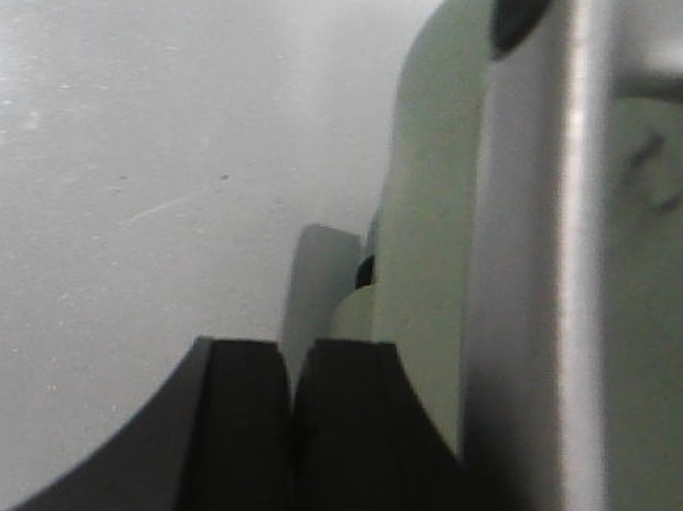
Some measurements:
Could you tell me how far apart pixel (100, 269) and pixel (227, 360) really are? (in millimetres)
202 millimeters.
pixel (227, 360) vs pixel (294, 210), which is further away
Pixel (294, 210).
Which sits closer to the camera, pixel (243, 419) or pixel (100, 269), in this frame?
Pixel (243, 419).
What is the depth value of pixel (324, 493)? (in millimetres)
81 millimeters.
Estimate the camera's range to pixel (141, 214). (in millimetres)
308 millimeters.
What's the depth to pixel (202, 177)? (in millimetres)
326 millimeters.
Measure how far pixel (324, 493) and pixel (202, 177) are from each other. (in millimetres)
259 millimeters.
